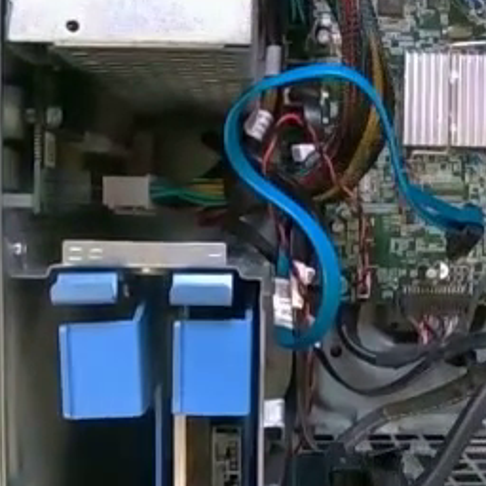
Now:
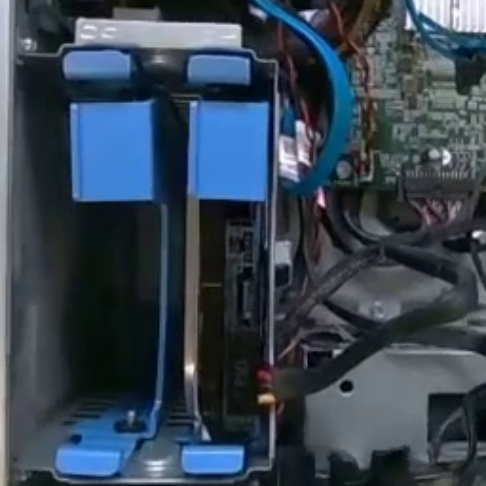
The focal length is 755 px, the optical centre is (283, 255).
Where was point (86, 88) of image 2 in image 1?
[73, 309]
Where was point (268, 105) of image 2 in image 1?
[252, 316]
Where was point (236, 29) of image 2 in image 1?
[222, 247]
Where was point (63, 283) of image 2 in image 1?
[61, 444]
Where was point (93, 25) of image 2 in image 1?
[80, 247]
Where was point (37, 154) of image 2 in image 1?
[28, 355]
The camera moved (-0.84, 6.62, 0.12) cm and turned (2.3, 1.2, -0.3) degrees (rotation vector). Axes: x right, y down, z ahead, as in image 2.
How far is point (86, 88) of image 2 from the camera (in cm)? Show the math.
Same point in image 1: (73, 309)
Lens distortion: small
Without the rotation = (73, 309) rotated by (-2.3, -1.2, 0.3) degrees = (55, 339)
Parallax in y = 339 - 88 = 251 px
Pixels from centre = 339 - 255 = 84 px
Depth = (focal length × move down - pixels from centre × move ahead) / parallax = (755 × 6.62 - 84 × 0.12) / 251 = (4998.1 - 10.08) / 251 = 4988.02 / 251 = 19.9 cm
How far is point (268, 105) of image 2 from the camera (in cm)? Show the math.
Same point in image 1: (252, 316)
Lens distortion: small
Without the rotation = (252, 316) rotated by (-2.3, -1.2, 0.3) degrees = (236, 346)
Parallax in y = 346 - 105 = 241 px
Pixels from centre = 346 - 255 = 91 px
Depth = (focal length × move down - pixels from centre × move ahead) / parallax = (755 × 6.62 - 91 × 0.12) / 241 = (4998.1 - 10.92) / 241 = 4987.18 / 241 = 20.7 cm
